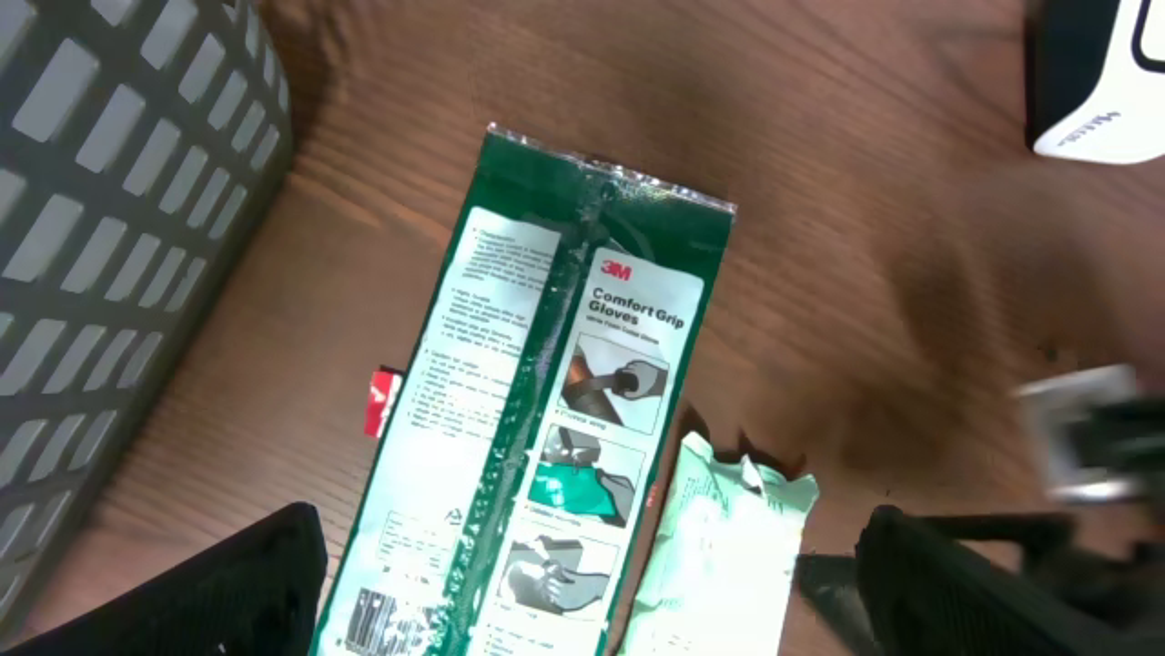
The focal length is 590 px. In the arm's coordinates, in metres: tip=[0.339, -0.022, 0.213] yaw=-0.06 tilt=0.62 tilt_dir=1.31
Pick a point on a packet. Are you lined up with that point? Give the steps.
Packet: at (530, 420)
Going straight down, the gripper lands at: (524, 458)
Gap right in the picture ≈ 0.003 m
Gap up in the picture ≈ 0.019 m
Picture right, in the arm's axes = (cos(yaw), sin(yaw)) = (cos(-0.06), sin(-0.06)) = (0.998, -0.060)
Picture up, in the arm's axes = (-sin(yaw), cos(yaw)) = (0.060, 0.998)
Move = gap right · picture right + gap up · picture up = 0.003 · (0.998, -0.060) + 0.019 · (0.060, 0.998) = (0.004, 0.019) m
Target = tip + move = (0.339, -0.022) + (0.004, 0.019) = (0.343, -0.003) m
Length of the move = √(0.004² + 0.019²) = 0.019 m
Lined up (within 0.02 m)? 0.019 < 0.02, so yes
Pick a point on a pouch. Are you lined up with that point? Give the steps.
Pouch: at (719, 554)
Going straight down, the gripper lands at: (524, 458)
Gap right in the picture ≈ 0.099 m
Gap up in the picture ≈ -0.046 m
Picture right, in the arm's axes = (cos(yaw), sin(yaw)) = (cos(-0.06), sin(-0.06)) = (0.998, -0.060)
Picture up, in the arm's axes = (-sin(yaw), cos(yaw)) = (0.060, 0.998)
Move = gap right · picture right + gap up · picture up = 0.099 · (0.998, -0.060) + (-0.046) · (0.060, 0.998) = (0.096, -0.052) m
Target = tip + move = (0.339, -0.022) + (0.096, -0.052) = (0.435, -0.074) m
Length of the move = √(0.096² + (-0.052)²) = 0.109 m
Lined up (within 0.02 m)? 0.109 ≥ 0.02, so no
